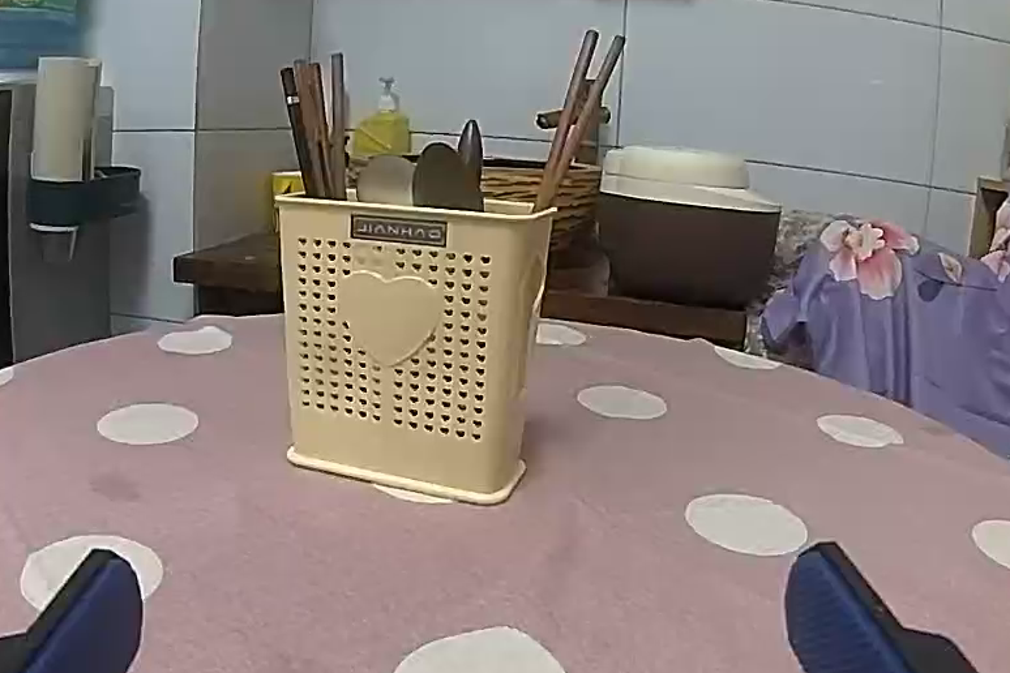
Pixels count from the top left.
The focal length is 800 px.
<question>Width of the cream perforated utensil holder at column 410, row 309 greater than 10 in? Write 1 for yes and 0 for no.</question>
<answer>0</answer>
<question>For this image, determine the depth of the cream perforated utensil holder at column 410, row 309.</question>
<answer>414 mm.</answer>
